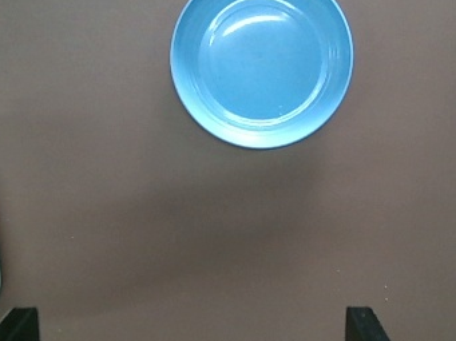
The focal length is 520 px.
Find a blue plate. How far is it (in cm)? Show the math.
Position in the image: (264, 48)
Edges: (180, 15), (343, 97)
Size in the image = sqrt((343 - 180)^2 + (97 - 15)^2) = 182 px
Real size: about 19.9 cm
Distance = focal length * real size / size in the image = 520 * 19.9 / 182 = 56.9 cm
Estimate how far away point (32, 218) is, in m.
0.602
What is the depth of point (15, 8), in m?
0.575
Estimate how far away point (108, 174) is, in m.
0.599
